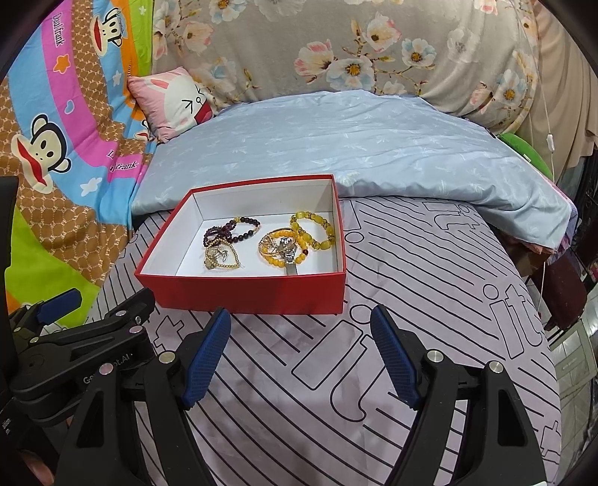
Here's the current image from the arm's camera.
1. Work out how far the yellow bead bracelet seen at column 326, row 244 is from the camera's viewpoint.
29.6 centimeters or so.
